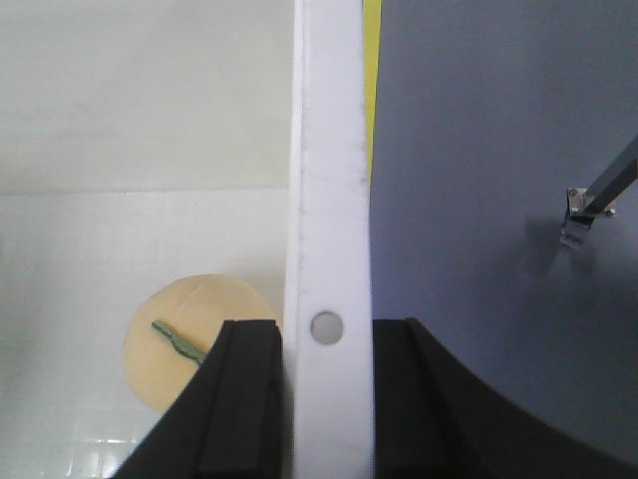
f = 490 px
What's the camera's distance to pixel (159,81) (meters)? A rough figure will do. 0.31 meters
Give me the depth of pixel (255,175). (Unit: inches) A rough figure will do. 31 inches
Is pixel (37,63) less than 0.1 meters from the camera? no
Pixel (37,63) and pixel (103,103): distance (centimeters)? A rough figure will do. 8 centimeters
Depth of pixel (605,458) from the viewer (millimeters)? 64 millimeters
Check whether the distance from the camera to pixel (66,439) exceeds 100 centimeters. no
